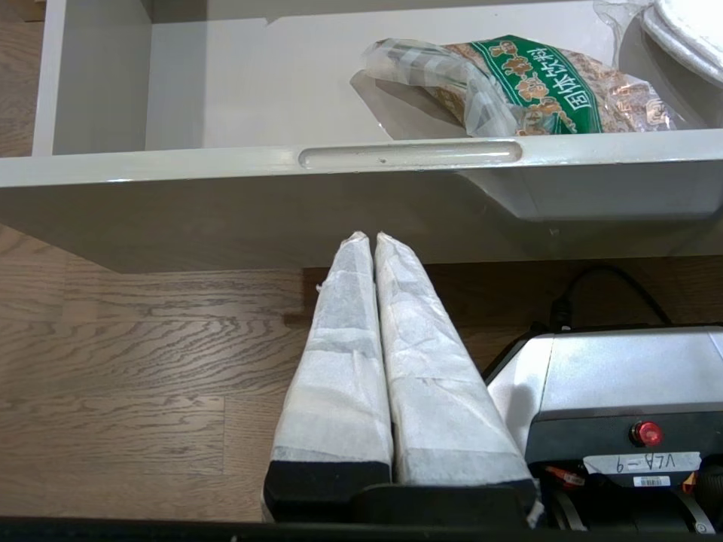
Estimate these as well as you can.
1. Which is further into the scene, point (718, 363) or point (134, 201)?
My answer is point (718, 363).
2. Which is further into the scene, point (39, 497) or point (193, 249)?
My answer is point (39, 497).
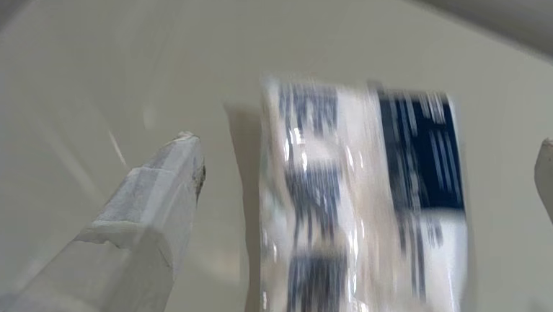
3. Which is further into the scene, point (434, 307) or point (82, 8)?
My answer is point (82, 8).
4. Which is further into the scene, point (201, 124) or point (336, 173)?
My answer is point (201, 124).
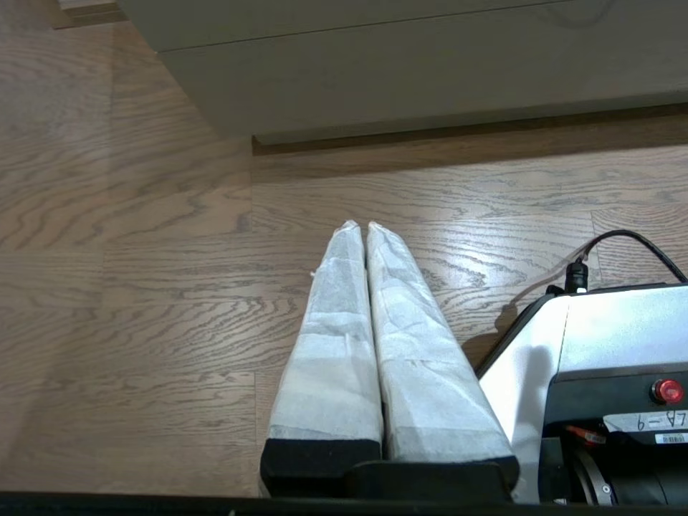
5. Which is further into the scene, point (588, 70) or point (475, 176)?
My answer is point (475, 176).
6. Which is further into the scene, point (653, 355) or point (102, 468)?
My answer is point (102, 468).
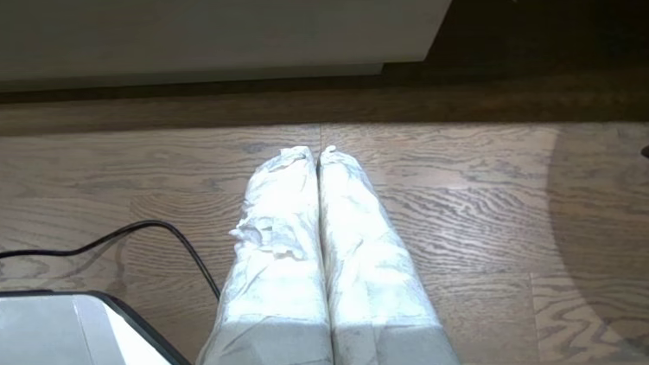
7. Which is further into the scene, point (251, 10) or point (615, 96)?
My answer is point (615, 96).
